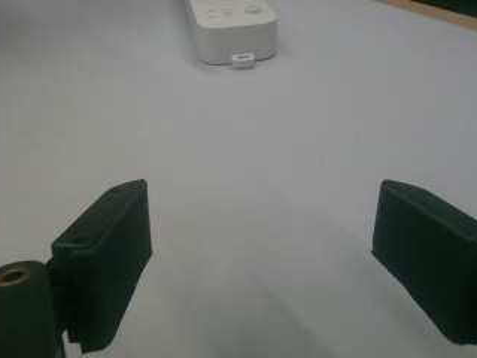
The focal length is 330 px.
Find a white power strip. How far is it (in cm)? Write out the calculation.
Pixel: (234, 24)
Endpoints: (193, 34), (276, 34)
Size in the image = 276 − 193 = 83 px
True size ≈ 6.9 cm
Depth = focal length × true size / size in the image = 330 × 6.9 / 83 = 27.4 cm
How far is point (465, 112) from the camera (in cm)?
22.4
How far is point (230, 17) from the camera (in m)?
0.266
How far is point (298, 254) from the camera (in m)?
0.150
